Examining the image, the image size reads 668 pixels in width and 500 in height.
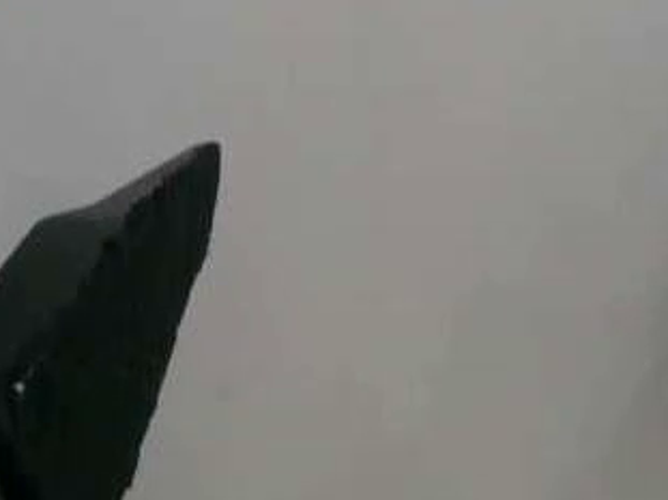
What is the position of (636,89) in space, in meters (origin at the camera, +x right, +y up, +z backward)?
(0.201, 0.079, -0.434)

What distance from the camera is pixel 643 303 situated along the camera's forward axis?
1.556ft

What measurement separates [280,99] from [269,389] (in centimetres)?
17.2

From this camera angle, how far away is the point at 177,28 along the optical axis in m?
0.488

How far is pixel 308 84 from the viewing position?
480 millimetres

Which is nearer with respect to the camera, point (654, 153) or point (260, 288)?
point (654, 153)

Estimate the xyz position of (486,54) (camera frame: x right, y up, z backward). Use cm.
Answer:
(10.2, 9.7, -44.8)

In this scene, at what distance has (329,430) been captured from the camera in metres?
0.555

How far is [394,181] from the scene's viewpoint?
19.15 inches

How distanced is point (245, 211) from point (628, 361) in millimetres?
289

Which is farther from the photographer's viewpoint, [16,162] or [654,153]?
[16,162]

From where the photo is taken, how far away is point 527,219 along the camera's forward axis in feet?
1.557

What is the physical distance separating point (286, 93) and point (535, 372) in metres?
0.235

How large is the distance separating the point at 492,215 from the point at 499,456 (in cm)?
14.7

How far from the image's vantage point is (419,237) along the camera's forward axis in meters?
0.494

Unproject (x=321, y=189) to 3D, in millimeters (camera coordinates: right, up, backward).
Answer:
(-7, 32, -500)

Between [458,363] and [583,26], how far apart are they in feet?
0.670

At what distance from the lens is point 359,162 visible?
488 mm

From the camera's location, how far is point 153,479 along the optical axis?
60.2 centimetres

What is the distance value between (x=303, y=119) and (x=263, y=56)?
0.042 m
